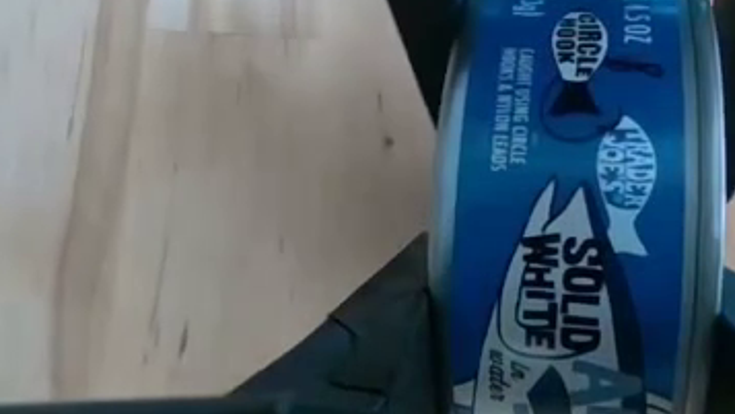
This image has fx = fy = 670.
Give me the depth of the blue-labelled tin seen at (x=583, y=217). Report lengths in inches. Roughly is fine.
3
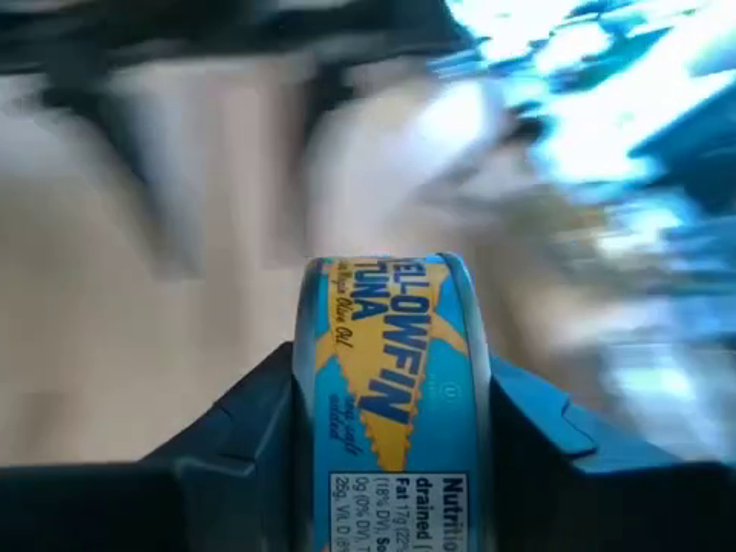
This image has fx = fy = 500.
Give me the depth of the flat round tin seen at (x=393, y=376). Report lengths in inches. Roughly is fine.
3
